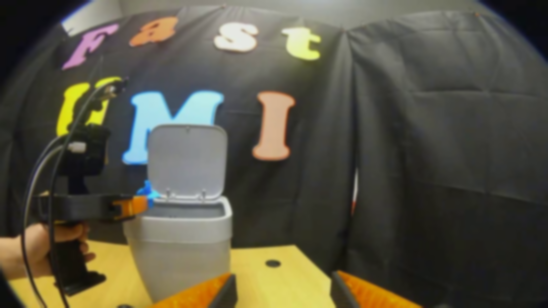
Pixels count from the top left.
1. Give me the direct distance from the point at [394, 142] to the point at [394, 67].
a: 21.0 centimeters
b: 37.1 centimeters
b
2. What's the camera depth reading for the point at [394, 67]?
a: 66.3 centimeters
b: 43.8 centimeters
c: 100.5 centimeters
a
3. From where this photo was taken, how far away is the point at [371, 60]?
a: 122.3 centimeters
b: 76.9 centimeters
b
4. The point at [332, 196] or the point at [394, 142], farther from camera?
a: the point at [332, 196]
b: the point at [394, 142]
a
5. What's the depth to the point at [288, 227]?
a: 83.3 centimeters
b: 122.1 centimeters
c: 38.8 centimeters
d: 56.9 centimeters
a
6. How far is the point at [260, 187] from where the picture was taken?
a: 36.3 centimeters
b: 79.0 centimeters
b
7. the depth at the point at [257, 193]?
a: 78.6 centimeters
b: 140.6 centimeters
a
